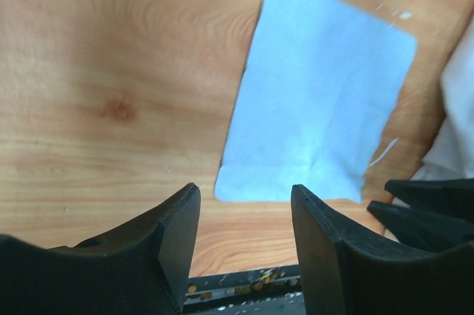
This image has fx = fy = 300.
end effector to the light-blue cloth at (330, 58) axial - 3.5 inches.
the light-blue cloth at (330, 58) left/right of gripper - Right.
